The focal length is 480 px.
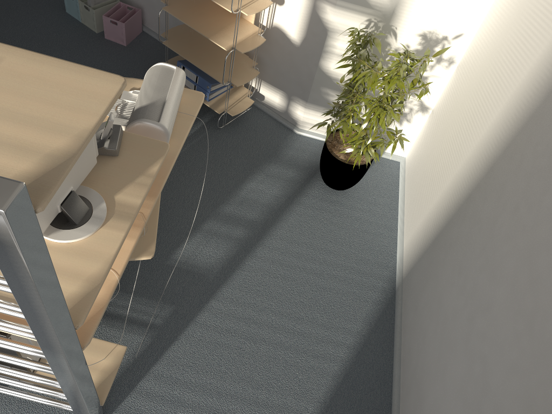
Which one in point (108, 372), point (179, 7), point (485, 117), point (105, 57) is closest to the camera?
point (108, 372)

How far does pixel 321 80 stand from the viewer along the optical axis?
3119 mm

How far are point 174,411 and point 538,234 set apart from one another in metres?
1.67

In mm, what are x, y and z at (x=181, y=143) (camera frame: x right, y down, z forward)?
(-429, -289, 2181)

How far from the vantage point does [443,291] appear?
2.18 m

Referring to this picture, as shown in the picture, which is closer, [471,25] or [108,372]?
[108,372]

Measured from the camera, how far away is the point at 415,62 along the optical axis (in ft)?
7.89

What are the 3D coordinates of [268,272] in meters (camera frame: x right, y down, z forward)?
(-0.04, 0.37, 2.70)

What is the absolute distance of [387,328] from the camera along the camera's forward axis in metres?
2.62

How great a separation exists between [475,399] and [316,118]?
216cm

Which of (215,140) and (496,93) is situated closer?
(496,93)

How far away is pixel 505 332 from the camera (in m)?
1.60

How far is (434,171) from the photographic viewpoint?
9.08ft

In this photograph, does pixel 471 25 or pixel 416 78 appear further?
pixel 471 25

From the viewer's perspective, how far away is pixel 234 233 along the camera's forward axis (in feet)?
9.26

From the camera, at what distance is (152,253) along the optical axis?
7.62 ft

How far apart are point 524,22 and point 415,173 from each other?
119 cm

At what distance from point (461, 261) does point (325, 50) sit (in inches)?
61.5

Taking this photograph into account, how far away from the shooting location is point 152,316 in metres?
2.42

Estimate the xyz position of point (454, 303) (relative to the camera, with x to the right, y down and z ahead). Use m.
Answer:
(0.76, 0.41, 2.05)

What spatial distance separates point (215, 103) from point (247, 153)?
42 cm

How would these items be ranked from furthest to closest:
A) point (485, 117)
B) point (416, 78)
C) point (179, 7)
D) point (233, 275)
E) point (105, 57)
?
point (105, 57) → point (179, 7) → point (233, 275) → point (416, 78) → point (485, 117)

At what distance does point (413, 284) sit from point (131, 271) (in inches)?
60.0
